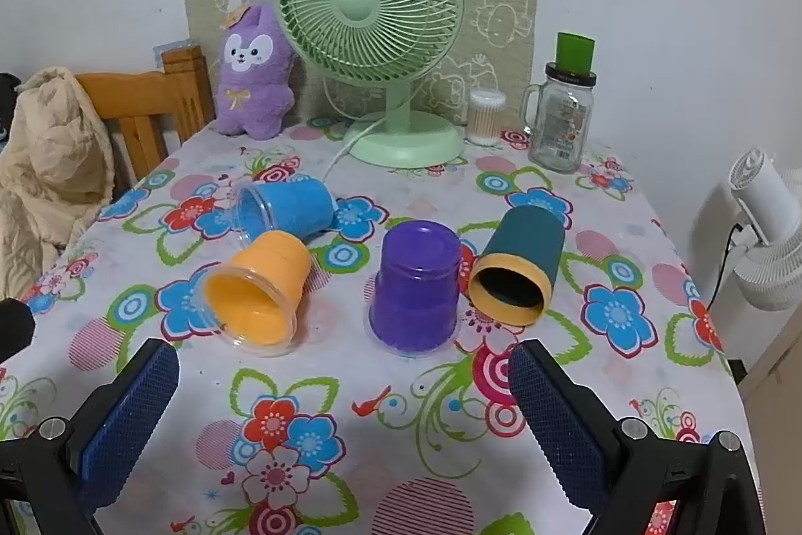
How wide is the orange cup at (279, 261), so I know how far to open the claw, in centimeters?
7.0

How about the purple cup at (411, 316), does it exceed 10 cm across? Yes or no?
No

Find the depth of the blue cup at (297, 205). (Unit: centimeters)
35.5

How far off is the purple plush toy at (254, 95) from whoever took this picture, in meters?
0.571

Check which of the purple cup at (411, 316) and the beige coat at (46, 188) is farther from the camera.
beige coat

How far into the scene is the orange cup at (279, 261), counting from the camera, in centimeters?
28.3

